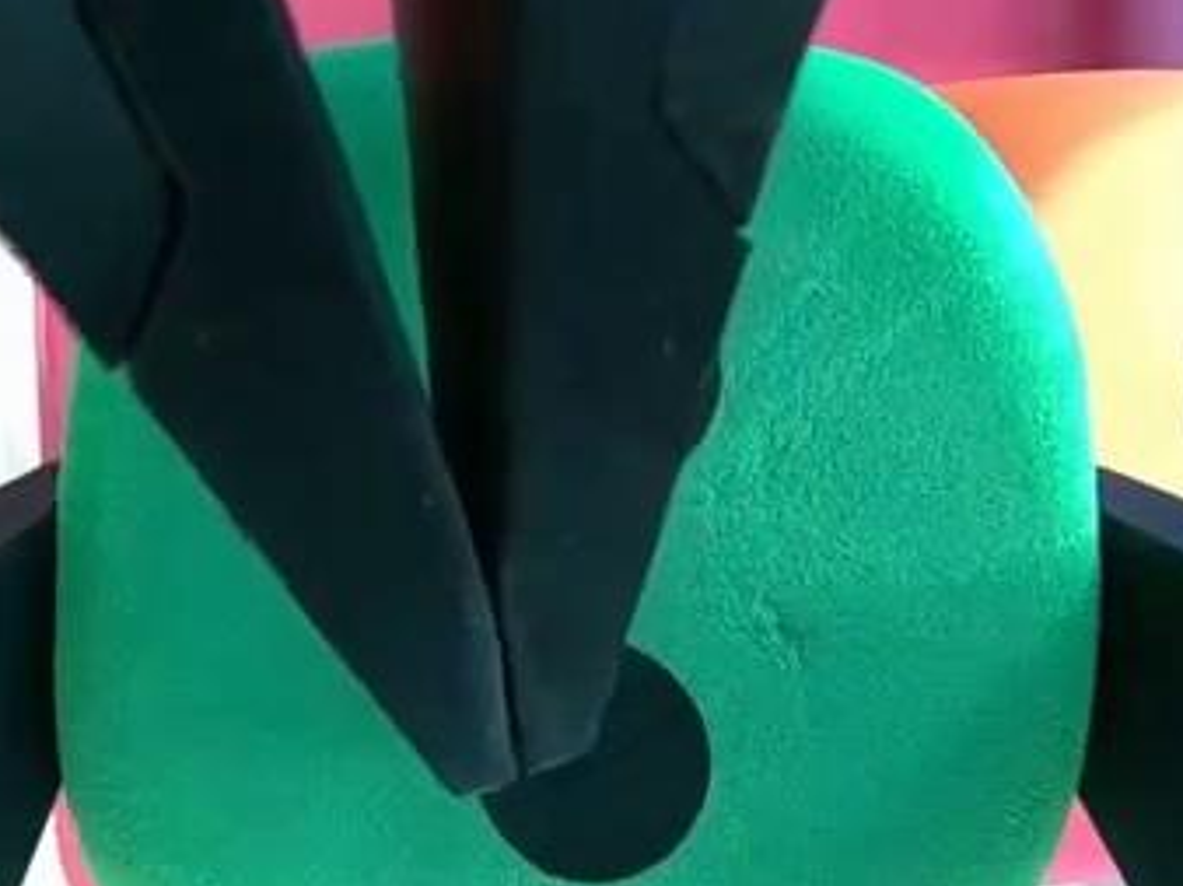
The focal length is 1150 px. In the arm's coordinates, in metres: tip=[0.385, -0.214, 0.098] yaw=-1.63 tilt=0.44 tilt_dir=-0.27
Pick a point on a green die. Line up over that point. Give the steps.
Green die: pixel (890, 460)
Where the gripper would land: (579, 509)
Gap right in the picture ≈ 0.016 m
Gap up in the picture ≈ 0.006 m
Picture right, in the arm's axes = (cos(yaw), sin(yaw)) = (cos(-1.63), sin(-1.63)) = (-0.059, -0.998)
Picture up, in the arm's axes = (-sin(yaw), cos(yaw)) = (0.998, -0.059)
Move = gap right * picture right + gap up * picture up = 0.016 * (-0.059, -0.998) + 0.006 * (0.998, -0.059) = (0.005, -0.016) m
Target = tip + move = (0.385, -0.214) + (0.005, -0.016) = (0.390, -0.230) m
Length of the move = sqrt(0.005^2 + (-0.016)^2) = 0.017 m
Lined up already (within 0.02 m)? 0.017 < 0.02, so yes
